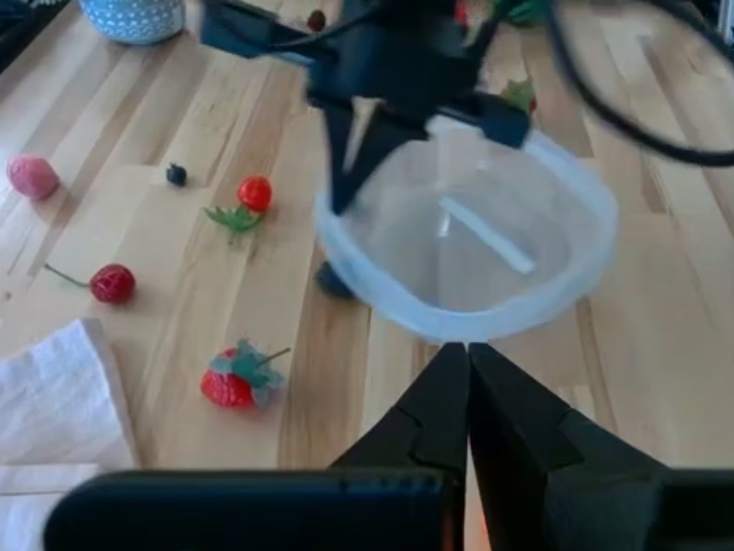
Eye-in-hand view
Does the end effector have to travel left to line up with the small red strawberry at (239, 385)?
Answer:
yes
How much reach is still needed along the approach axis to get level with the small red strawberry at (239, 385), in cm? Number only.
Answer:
14.2
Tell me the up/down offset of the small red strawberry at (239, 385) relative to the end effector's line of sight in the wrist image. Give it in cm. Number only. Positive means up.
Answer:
-9.1
